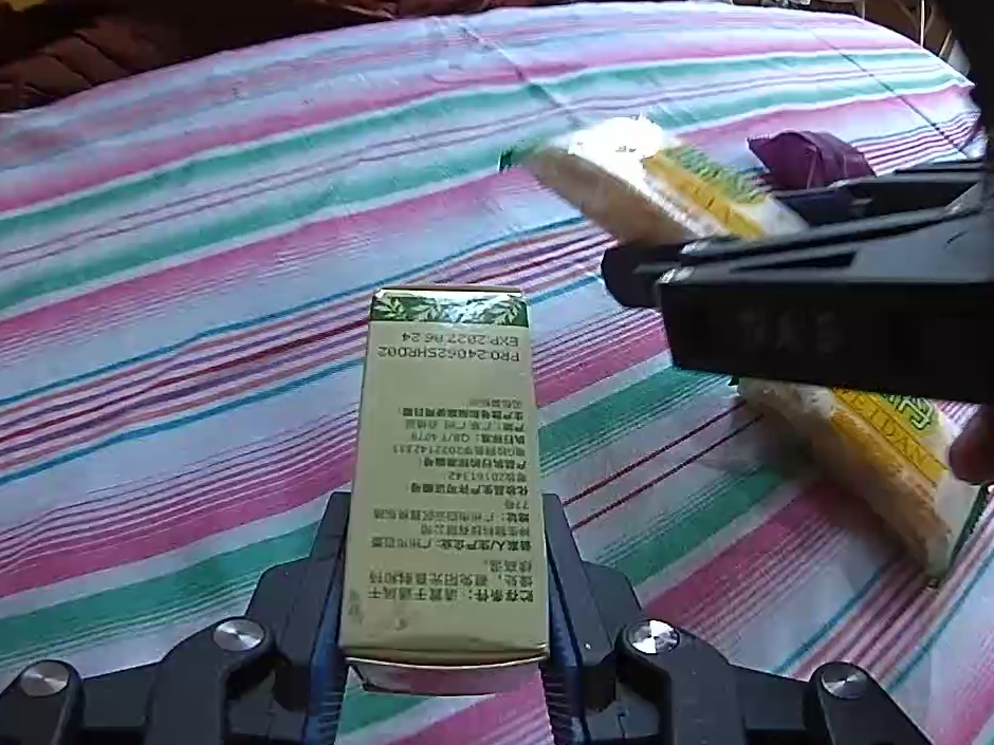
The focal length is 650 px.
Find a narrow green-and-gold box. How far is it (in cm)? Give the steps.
Pixel: (445, 468)
Opposite edges: (354, 481), (541, 476)
Size in the image = √((541 − 354)² + (481 − 476)²) = 187 px
Actual size ≈ 2.9 cm
Distance from the camera = focal length × actual size ÷ size in the image = 650 × 2.9 ÷ 187 = 10.1 cm
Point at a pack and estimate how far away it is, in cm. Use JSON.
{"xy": [868, 458], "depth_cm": 17.6}
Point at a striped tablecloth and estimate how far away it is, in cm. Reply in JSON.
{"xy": [149, 278], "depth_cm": 22.8}
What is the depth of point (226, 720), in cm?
6.1
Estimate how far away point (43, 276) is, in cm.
22.4
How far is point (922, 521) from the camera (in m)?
0.161
